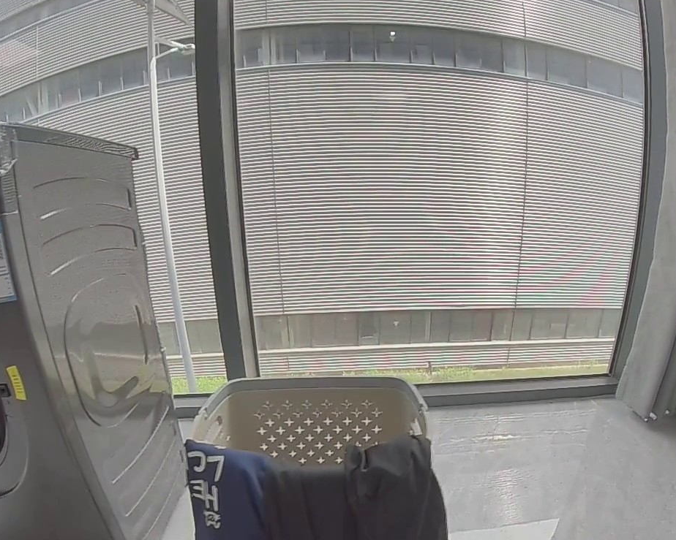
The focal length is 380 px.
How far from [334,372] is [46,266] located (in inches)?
39.84

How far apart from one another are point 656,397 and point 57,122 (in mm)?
2237

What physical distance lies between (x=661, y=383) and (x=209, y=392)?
163.0 cm

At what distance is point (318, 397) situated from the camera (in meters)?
0.725

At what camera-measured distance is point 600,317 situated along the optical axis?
1.333 meters

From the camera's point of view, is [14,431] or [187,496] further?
[187,496]

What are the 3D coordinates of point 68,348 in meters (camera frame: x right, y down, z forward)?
(-0.416, 0.100, 0.505)

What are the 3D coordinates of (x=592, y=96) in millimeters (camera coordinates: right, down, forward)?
(872, -660, 1195)

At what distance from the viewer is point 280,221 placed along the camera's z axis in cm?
123.0

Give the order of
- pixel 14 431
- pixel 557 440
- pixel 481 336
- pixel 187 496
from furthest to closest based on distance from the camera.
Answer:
pixel 481 336, pixel 557 440, pixel 187 496, pixel 14 431

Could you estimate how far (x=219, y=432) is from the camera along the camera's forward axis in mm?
641

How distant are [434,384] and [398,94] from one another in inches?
38.98

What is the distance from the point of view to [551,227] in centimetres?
126.7

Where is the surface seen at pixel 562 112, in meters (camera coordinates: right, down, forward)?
(0.749, -0.574, 1.203)

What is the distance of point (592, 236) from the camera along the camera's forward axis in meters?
1.279

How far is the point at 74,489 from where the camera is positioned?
1.554 ft

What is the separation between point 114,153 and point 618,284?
1663 mm

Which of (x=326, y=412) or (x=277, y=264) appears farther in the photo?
(x=277, y=264)

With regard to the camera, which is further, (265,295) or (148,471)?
(265,295)

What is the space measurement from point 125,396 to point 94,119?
0.949 m

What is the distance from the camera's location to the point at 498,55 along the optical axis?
3.820 feet

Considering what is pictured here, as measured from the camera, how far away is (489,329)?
51.98 inches

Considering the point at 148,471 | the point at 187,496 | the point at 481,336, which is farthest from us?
the point at 481,336
